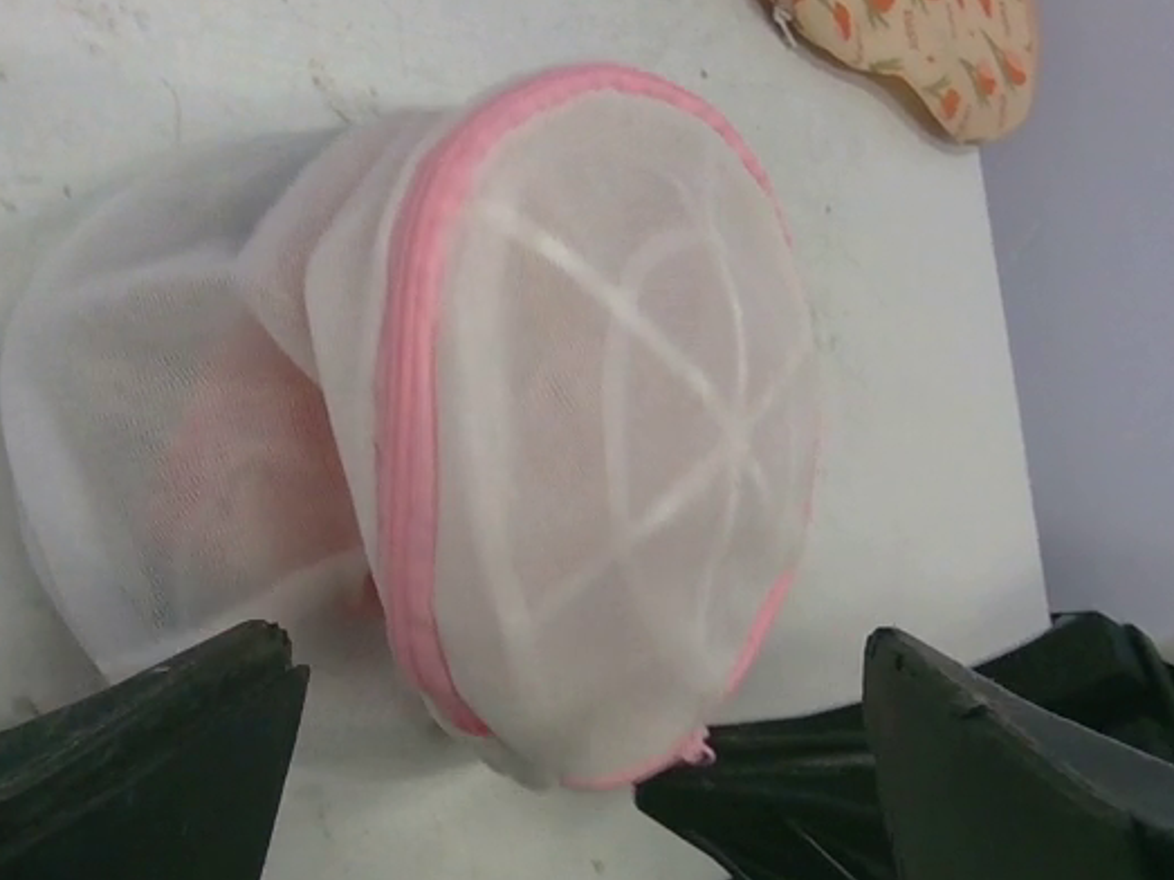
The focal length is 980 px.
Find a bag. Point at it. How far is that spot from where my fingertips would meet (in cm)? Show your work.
Where the fingertips would meet: pixel (574, 643), depth ≈ 14.9 cm
Bag: pixel (411, 369), depth ≈ 15.4 cm
Ahead = object depth − fingertip depth = 15.4 − 14.9 = 0.5 cm
Right of the fingertips ≈ -2.6 cm
Down from the fingertips ≈ -4.3 cm
Straight-line distance = √(ahead² + right² + down²) = √(0.5² + (-2.6)² + (-4.3)²) = 5.0 cm
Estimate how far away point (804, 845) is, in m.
0.24
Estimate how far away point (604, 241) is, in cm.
18.0
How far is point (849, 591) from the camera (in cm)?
48.5
